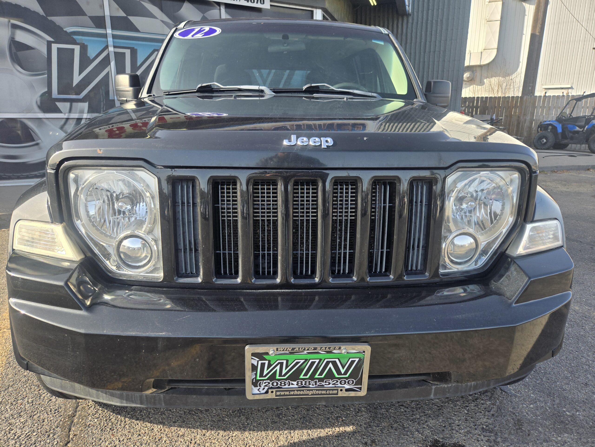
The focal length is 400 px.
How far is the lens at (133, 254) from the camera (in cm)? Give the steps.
Endpoints: (115, 252), (156, 252)
Real size ≈ 11.9 cm
Size in the image = 156 - 115 = 41 px
Depth = focal length * real size / size in the image = 400 * 11.9 / 41 = 116.1 cm
